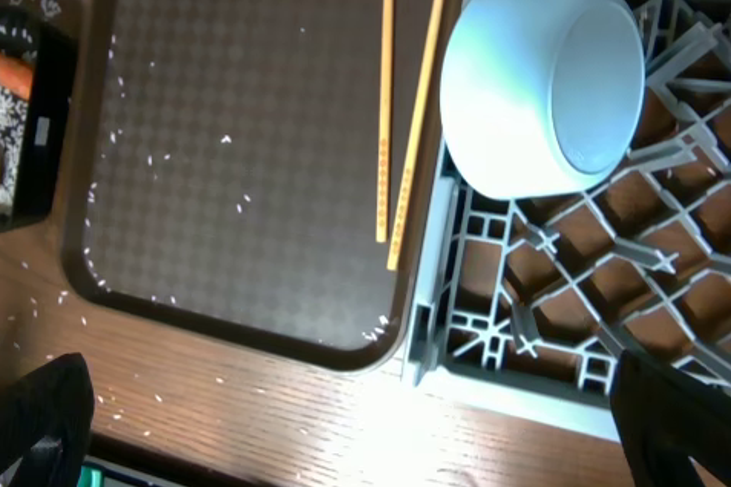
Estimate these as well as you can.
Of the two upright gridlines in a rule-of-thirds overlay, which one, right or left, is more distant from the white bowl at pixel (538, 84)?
left

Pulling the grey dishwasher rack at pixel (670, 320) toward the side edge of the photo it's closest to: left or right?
right

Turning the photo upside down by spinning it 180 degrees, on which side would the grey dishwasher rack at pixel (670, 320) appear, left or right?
left

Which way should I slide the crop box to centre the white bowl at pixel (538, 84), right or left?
right

